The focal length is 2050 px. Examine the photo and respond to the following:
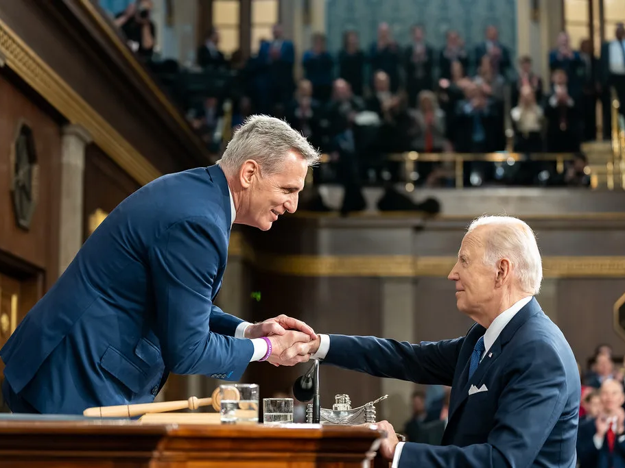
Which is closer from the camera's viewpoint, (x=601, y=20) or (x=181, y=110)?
(x=181, y=110)

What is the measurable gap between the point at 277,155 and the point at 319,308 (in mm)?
19982

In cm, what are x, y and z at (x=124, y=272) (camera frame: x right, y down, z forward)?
(-53, 11, 580)

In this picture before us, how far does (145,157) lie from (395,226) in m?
6.44

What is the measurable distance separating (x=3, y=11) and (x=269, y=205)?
7.05 meters

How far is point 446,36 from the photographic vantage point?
32.4 m

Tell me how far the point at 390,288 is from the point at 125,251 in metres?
20.3

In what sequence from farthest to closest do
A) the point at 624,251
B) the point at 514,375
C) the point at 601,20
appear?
the point at 601,20 > the point at 624,251 > the point at 514,375

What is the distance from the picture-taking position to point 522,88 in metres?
27.9

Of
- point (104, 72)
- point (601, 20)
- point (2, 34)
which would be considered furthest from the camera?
point (601, 20)

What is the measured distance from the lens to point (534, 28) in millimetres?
39187

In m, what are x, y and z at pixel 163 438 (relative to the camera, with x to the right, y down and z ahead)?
(-0.31, 0.43, 4.32)

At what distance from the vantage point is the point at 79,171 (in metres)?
16.1

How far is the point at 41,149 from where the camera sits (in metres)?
15.0

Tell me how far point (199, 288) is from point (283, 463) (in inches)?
46.2

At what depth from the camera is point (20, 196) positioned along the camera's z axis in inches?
552

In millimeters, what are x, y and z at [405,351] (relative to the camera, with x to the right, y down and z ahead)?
(326, 412, 7152)

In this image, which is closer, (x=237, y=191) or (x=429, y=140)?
(x=237, y=191)

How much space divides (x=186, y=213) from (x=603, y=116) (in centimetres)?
2295

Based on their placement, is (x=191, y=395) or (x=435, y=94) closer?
(x=191, y=395)

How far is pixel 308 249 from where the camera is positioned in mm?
26094

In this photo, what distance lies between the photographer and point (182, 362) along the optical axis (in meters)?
5.46

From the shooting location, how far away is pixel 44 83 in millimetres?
14563
